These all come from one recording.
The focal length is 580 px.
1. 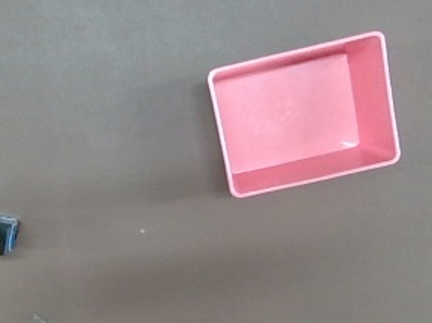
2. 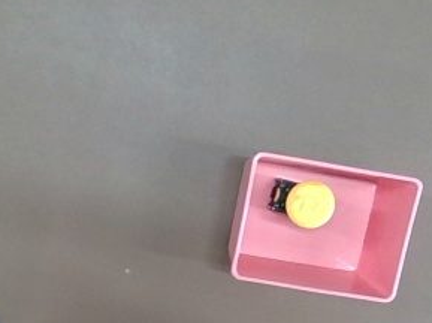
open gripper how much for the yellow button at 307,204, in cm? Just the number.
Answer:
3.8
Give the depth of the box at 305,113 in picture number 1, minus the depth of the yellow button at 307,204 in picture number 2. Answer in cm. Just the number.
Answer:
7.2
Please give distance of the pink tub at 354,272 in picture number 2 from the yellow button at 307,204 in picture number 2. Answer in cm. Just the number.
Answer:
13.4
